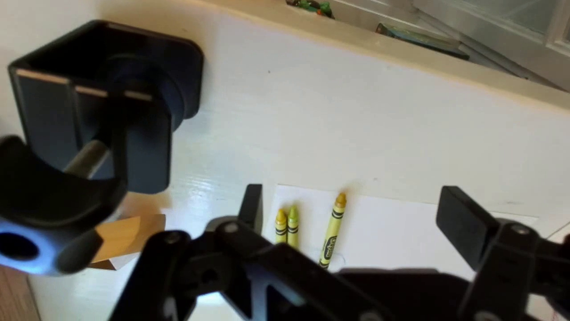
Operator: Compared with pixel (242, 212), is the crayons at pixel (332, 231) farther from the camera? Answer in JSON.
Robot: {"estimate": true}
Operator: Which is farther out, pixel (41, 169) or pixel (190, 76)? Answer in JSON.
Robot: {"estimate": "pixel (190, 76)"}
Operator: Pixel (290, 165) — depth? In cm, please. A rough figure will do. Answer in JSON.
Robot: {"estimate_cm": 22}
